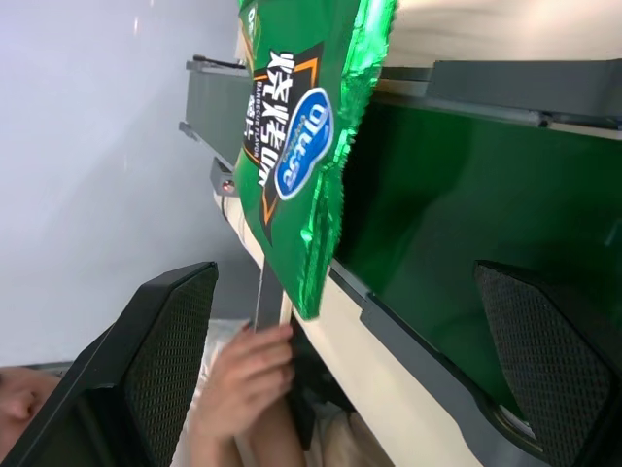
The spot at pixel (149, 366) has a depth from the camera of 6.3 cm.
The distance from the bag at (301, 146) to the spot at pixel (254, 120) is 7.0 cm.
From the lens, the bag at (301, 146) is about 14.1 cm away.
From the spot at pixel (574, 404) to the spot at pixel (149, 366) it is 7.1 cm.
The camera depth at the spot at pixel (401, 358) is 13.5 cm.
The spot at pixel (574, 404) appears at a camera distance of 6.3 cm.
